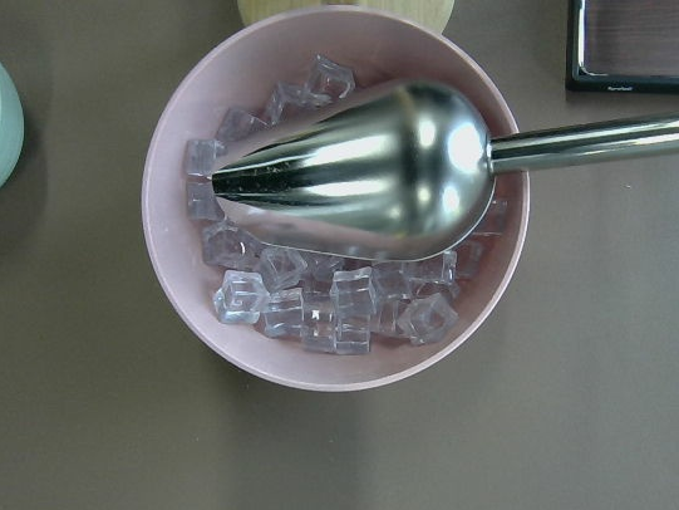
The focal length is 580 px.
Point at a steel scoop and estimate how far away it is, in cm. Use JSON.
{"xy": [383, 175], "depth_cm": 28.6}
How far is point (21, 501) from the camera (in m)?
0.397
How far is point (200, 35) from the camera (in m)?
0.405
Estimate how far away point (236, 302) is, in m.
0.326
